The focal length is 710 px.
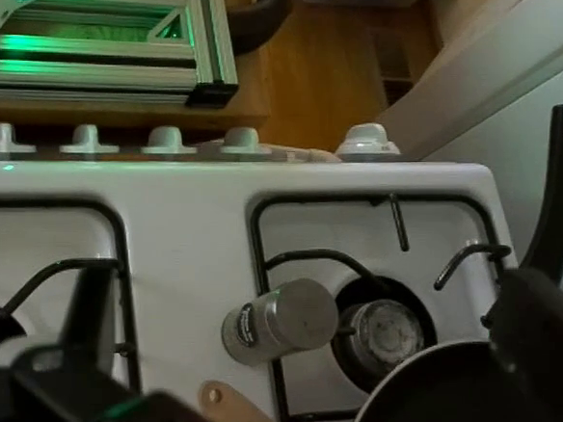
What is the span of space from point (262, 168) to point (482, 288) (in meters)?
0.22

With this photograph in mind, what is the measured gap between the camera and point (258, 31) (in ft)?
2.08

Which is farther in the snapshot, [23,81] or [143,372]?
[23,81]

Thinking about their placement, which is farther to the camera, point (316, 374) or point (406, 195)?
point (406, 195)

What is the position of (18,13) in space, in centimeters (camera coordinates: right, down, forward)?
(-20.9, -15.9, 54.1)

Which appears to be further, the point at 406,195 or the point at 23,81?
the point at 406,195

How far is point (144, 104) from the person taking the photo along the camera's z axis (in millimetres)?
592

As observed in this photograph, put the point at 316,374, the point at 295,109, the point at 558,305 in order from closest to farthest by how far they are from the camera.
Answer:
the point at 558,305 < the point at 316,374 < the point at 295,109

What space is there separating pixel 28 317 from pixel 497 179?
0.51 m

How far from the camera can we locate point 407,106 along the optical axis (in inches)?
35.83

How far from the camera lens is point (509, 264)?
63.9 cm

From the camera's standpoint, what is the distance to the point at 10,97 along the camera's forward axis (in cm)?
54.0

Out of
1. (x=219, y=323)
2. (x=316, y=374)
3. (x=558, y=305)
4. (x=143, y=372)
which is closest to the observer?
(x=558, y=305)

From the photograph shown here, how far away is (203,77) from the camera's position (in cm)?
58.8

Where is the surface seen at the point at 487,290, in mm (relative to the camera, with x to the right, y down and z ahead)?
(170, 67, 634)

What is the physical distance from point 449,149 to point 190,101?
365mm

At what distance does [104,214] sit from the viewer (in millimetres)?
506

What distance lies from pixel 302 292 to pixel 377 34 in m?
1.55

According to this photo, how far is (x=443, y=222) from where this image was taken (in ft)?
2.10

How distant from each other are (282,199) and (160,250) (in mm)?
115

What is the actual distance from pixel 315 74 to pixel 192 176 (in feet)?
4.13

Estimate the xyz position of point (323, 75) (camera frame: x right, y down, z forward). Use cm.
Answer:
(9.6, -33.1, 176.4)

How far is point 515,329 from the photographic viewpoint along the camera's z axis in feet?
0.53
